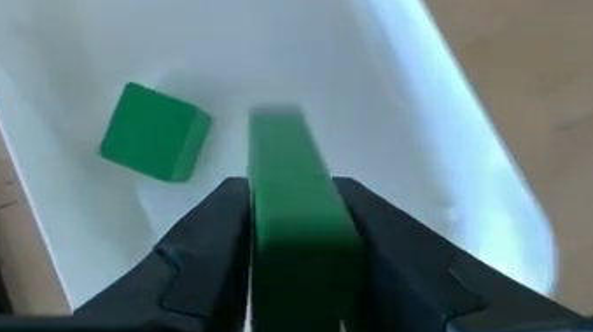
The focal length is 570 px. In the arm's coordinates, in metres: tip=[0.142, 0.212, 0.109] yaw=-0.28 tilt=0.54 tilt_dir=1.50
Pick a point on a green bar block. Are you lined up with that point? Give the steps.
Green bar block: pixel (294, 200)
Spot straight below the gripper: (296, 207)
Offset right in the image: about 0.001 m
Offset up in the image: about 0.001 m
Image right, in the arm's axes = (cos(yaw), sin(yaw)) = (cos(-0.28), sin(-0.28)) = (0.961, -0.276)
Image up, in the arm's axes = (-sin(yaw), cos(yaw)) = (0.276, 0.961)
Move = offset right * image right + offset up * image up = 0.001 * (0.961, -0.276) + 0.001 * (0.276, 0.961) = (0.001, 0.001) m
Goal = tip + move = (0.142, 0.212) + (0.001, 0.001) = (0.143, 0.213) m
Length of the move = sqrt(0.001^2 + 0.001^2) = 0.001 m
Lined up (within 0.02 m)? 0.001 < 0.02, so yes
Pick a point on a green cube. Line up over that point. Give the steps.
Green cube: pixel (156, 130)
Spot straight below the gripper: (296, 207)
Offset right in the image: about -0.056 m
Offset up in the image: about 0.030 m
Image right, in the arm's axes = (cos(yaw), sin(yaw)) = (cos(-0.28), sin(-0.28)) = (0.961, -0.276)
Image up, in the arm's axes = (-sin(yaw), cos(yaw)) = (0.276, 0.961)
Move = offset right * image right + offset up * image up = -0.056 * (0.961, -0.276) + 0.030 * (0.276, 0.961) = (-0.046, 0.044) m
Goal = tip + move = (0.142, 0.212) + (-0.046, 0.044) = (0.096, 0.256) m
Length of the move = sqrt((-0.046)^2 + 0.044^2) = 0.064 m
Lined up before the move (within 0.02 m)? 0.064 >= 0.02, so no
